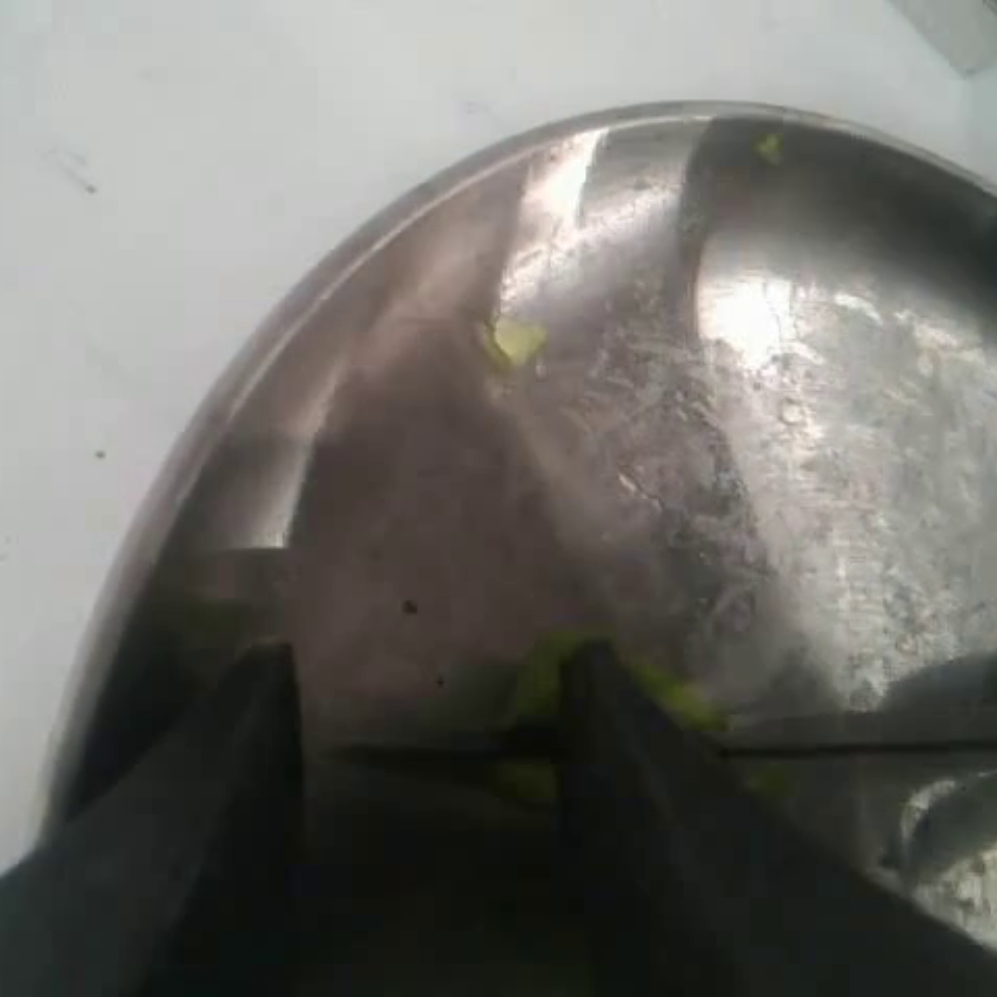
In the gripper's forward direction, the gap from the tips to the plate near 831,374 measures 2.0 inches.
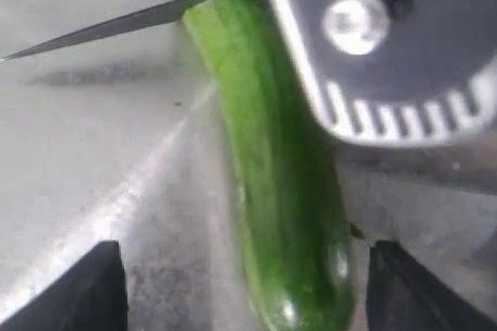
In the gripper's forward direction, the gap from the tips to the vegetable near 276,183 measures 0.4 inches.
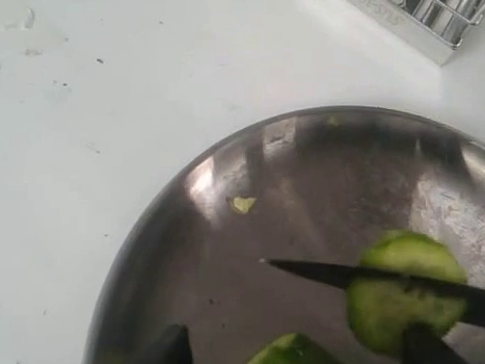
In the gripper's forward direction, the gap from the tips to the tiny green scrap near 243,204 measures 4.4 inches.
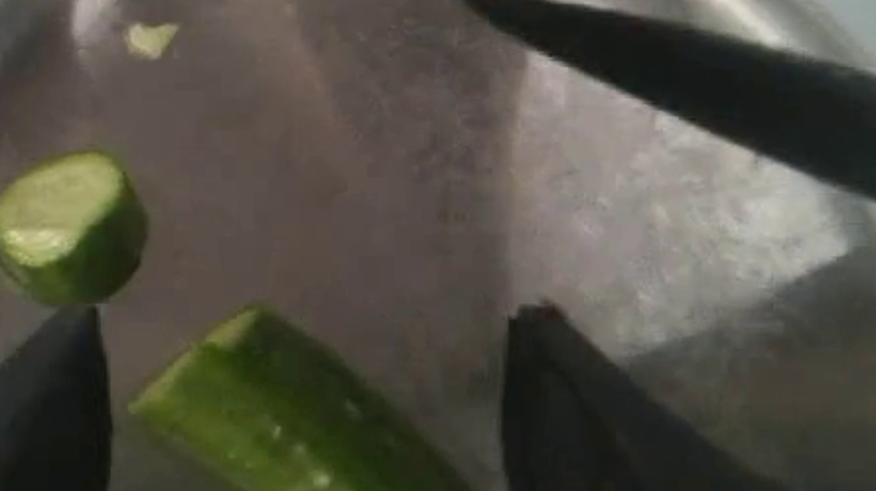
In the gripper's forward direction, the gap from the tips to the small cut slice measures 2.1 inches.
